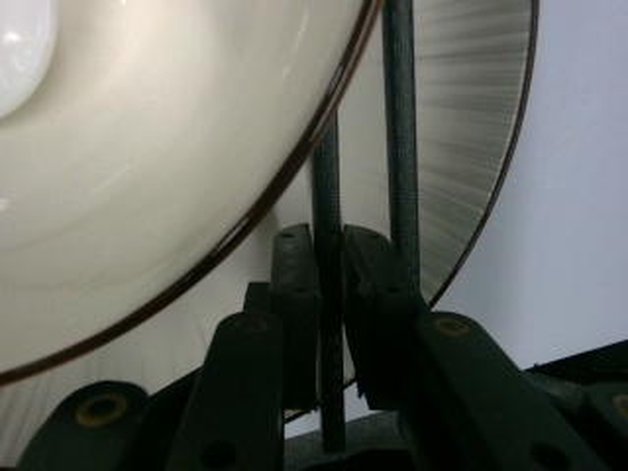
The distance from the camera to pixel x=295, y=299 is 3.0 inches.
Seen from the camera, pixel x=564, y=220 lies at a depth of 5.9 inches.
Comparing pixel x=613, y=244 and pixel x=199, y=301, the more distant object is pixel x=613, y=244.
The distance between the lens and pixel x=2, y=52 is 2.8 inches.
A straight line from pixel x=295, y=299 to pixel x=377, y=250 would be 0.8 inches long.
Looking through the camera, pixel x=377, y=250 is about 3.4 inches away.
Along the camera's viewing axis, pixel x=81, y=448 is 1.9 inches out.
